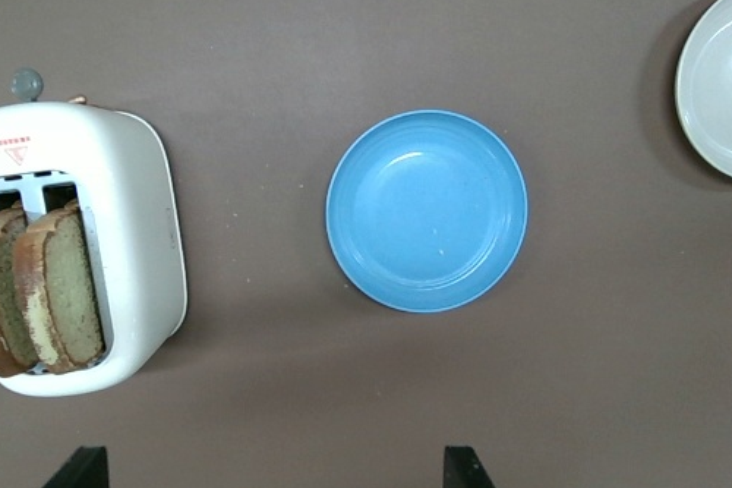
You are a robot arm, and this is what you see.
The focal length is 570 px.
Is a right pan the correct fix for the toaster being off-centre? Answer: no
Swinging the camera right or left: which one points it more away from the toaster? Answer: right
